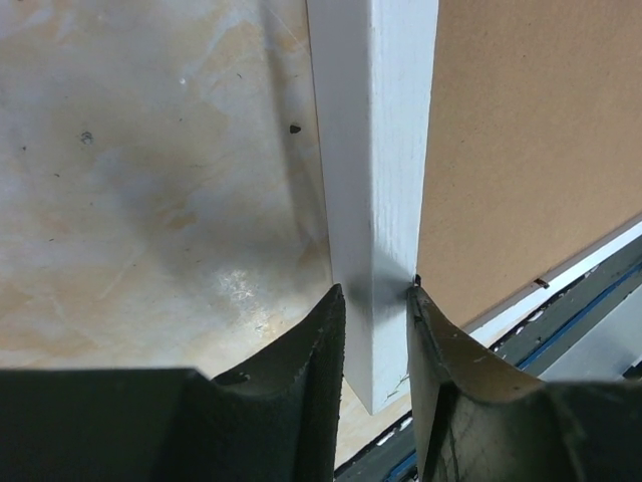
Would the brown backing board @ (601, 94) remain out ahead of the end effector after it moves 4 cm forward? yes
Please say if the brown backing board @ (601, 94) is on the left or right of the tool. right
